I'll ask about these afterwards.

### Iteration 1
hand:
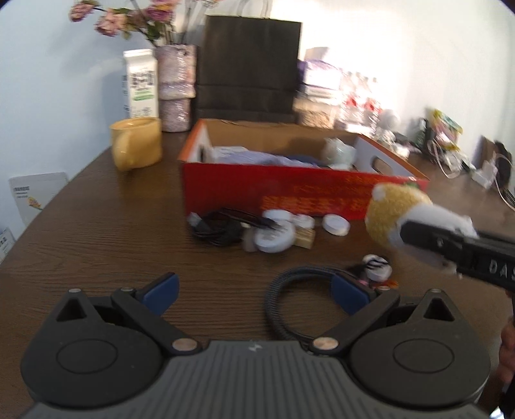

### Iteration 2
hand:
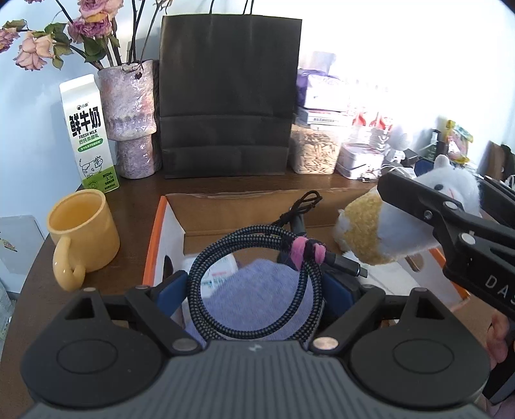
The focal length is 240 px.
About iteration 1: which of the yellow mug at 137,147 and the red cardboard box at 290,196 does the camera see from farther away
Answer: yellow mug
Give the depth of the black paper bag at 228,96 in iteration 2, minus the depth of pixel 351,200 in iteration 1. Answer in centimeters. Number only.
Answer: 12.3
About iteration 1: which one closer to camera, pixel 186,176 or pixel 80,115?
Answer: pixel 186,176
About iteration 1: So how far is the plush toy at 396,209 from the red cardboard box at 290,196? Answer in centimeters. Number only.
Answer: 11.9
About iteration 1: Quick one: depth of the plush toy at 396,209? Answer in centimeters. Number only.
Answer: 18.0
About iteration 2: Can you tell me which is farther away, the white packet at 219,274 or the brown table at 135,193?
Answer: brown table
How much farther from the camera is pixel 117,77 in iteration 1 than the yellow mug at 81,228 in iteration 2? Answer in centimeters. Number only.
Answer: 34.2
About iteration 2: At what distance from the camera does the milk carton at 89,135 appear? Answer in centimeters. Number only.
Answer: 33.4
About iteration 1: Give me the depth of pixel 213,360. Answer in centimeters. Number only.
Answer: 5.2
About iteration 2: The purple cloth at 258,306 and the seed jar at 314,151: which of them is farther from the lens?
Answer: seed jar
